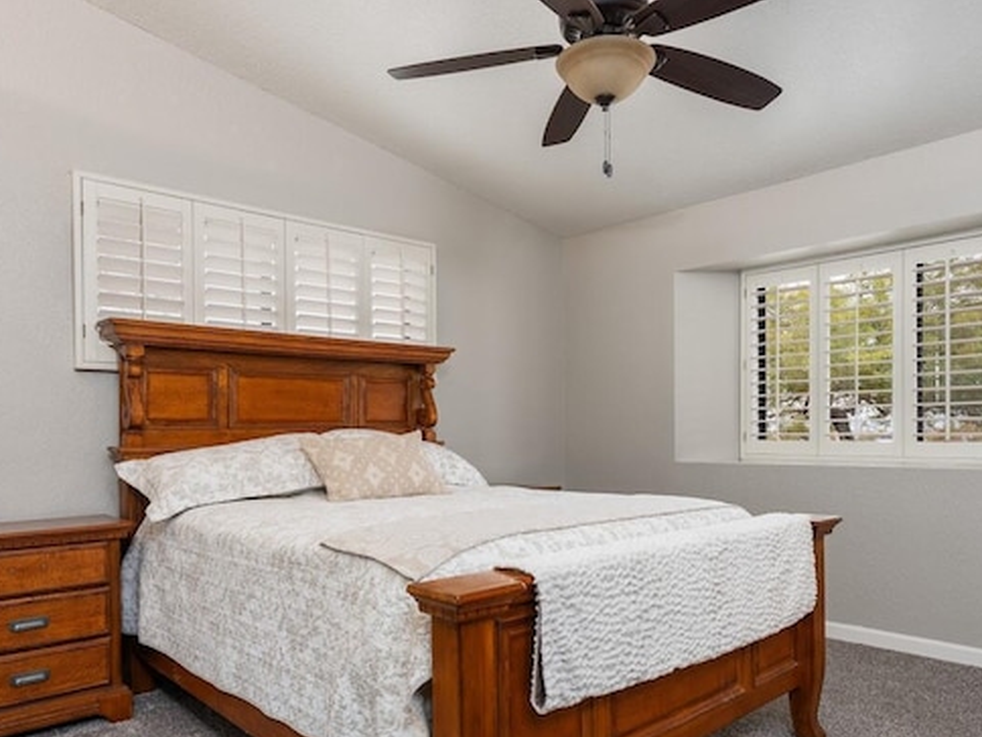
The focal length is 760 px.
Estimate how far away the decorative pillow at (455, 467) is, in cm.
361.9
